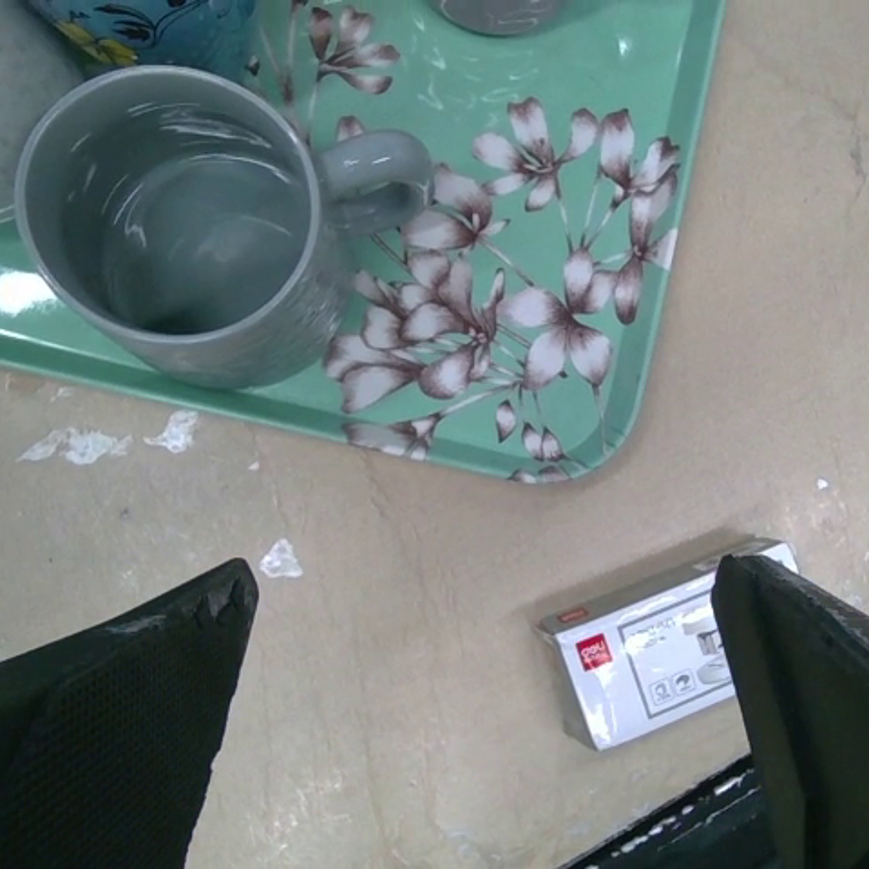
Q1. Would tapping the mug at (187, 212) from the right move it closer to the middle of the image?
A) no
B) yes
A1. A

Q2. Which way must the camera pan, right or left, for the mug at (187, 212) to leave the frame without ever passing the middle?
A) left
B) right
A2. B

